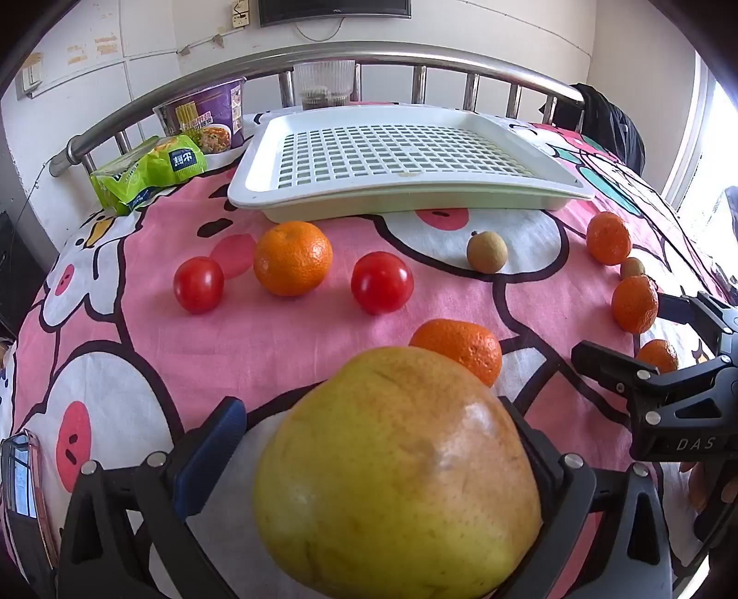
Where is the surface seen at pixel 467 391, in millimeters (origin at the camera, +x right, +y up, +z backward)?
(27, -19, -69)

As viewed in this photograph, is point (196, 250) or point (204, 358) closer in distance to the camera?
point (204, 358)

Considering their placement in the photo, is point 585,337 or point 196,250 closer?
point 585,337

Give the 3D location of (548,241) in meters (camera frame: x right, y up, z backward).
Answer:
(0.145, 0.060, -0.183)

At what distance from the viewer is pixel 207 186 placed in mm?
233

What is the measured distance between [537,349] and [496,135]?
0.319 metres

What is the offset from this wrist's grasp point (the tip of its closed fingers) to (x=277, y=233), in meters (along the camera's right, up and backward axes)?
(-0.042, 0.076, -0.001)

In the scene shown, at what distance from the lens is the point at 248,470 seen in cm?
9.4

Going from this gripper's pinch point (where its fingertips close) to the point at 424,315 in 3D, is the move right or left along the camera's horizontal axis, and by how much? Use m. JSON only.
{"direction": "right", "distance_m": 0.030}

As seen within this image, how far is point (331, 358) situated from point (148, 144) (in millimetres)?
385

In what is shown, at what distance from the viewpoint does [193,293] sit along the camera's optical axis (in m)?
0.128

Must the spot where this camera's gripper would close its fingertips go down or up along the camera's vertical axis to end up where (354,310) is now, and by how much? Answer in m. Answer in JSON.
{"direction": "up", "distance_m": 0.038}

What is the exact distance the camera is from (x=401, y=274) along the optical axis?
12.8cm

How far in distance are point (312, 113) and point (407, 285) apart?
1.018 ft

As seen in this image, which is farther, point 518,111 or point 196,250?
point 518,111

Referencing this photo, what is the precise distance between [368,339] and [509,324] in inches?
2.97

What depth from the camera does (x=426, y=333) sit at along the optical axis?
10.5 cm

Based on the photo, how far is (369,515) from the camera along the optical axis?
4.6cm

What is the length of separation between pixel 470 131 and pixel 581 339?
34.2 centimetres

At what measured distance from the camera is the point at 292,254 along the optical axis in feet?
0.419

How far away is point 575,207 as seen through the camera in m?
0.226

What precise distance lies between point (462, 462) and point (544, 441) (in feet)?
0.135

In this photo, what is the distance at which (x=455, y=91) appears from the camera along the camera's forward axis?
479 mm

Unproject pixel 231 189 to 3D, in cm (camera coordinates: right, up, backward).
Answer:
(-8.8, 8.4, -15.9)

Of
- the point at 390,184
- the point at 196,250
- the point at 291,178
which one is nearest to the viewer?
the point at 390,184

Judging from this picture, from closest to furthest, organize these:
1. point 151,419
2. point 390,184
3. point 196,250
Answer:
point 151,419, point 390,184, point 196,250

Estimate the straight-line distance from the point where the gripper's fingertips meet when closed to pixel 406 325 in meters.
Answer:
0.037
